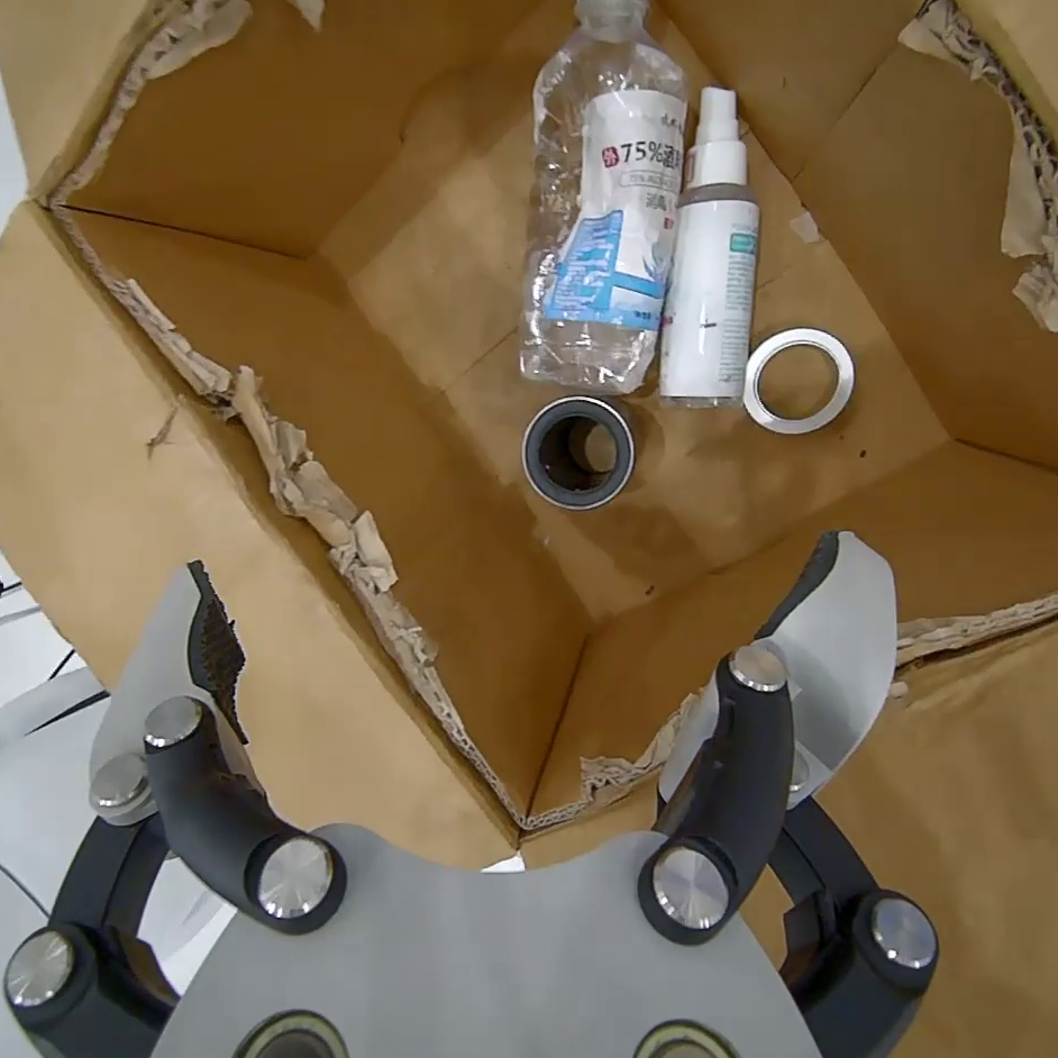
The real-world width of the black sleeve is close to 5 cm.
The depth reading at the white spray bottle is 23 cm.
